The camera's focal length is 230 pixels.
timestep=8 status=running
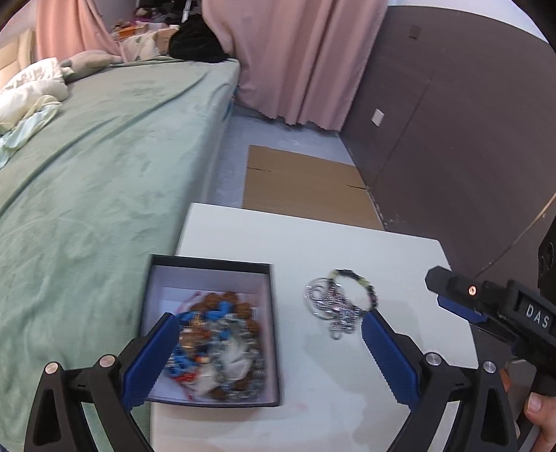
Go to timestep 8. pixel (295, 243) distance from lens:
0.298 metres.
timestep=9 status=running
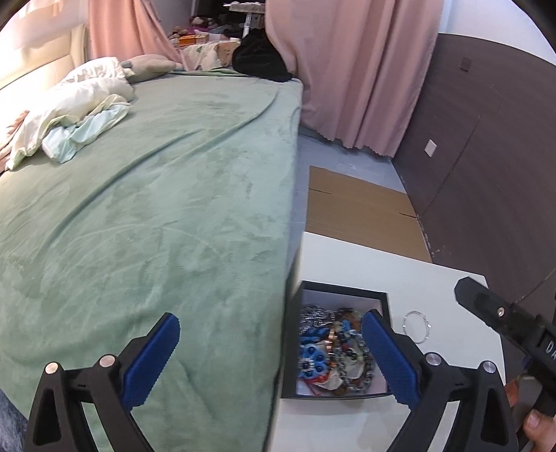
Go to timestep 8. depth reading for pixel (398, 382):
0.062 metres.
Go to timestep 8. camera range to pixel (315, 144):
1.513 metres.
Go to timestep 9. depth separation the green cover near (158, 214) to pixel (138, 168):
0.082 metres.
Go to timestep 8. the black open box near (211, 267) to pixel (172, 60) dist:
1.388 metres.
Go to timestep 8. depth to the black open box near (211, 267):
0.190 metres.
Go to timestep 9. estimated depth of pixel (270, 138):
0.596 metres.
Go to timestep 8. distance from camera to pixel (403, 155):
0.968 metres.
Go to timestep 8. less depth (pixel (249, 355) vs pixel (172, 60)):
Pixel (249, 355).
